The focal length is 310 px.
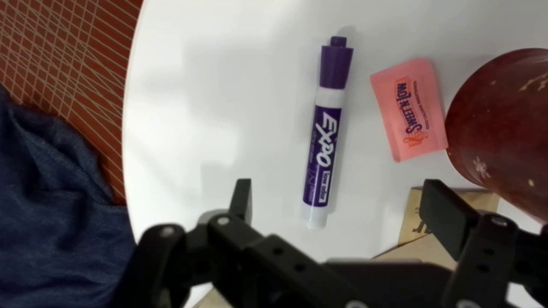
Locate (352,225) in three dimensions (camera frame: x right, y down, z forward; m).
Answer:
(0.056, 0.052, 0.230)

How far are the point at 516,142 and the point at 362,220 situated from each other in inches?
4.34

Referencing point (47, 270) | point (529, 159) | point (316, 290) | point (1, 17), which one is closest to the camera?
point (316, 290)

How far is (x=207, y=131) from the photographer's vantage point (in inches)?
7.83

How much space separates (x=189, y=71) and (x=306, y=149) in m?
0.087

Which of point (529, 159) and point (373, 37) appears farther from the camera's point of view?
point (373, 37)

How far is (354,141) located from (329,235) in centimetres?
7.4

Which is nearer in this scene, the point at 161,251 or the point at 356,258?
the point at 161,251

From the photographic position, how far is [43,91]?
43.8 cm

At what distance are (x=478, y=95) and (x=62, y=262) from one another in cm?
57.0

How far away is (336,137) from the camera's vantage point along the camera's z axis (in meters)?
0.193

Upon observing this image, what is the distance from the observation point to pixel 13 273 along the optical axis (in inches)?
18.91

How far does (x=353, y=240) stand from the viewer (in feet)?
0.769

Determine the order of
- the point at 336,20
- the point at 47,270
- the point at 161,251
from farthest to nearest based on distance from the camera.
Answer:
the point at 47,270, the point at 336,20, the point at 161,251

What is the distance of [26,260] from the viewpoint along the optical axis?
1.528 feet

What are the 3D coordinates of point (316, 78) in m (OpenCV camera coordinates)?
(0.025, -0.046, 0.192)

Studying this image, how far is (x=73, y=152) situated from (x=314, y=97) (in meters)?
0.407

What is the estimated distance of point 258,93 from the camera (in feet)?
0.634

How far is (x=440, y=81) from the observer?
19.5 cm

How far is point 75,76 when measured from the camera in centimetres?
43.3

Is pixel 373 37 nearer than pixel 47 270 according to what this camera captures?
Yes

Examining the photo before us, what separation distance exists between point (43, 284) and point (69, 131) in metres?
0.254

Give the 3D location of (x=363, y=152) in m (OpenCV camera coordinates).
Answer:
(0.059, -0.002, 0.211)
